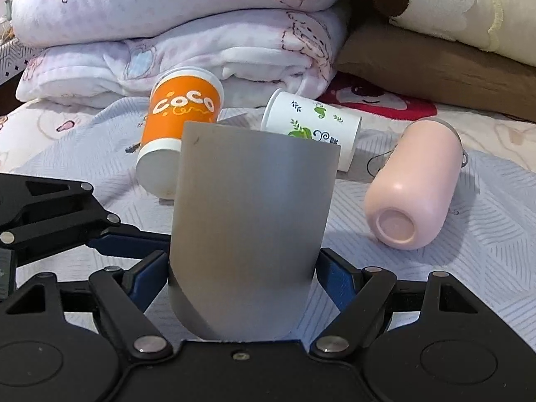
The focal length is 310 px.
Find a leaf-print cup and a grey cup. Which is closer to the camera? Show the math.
Leaf-print cup: at (312, 124), depth ≈ 24.8 cm
Grey cup: at (252, 229), depth ≈ 10.4 cm
Comparison: 10.4 < 24.8
Closer: grey cup
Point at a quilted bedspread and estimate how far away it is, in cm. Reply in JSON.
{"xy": [488, 229], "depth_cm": 19.0}
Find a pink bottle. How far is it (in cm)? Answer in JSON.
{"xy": [416, 186], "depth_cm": 17.4}
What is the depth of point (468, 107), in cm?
37.2
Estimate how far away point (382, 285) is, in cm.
8.2
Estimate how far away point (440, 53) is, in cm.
34.5
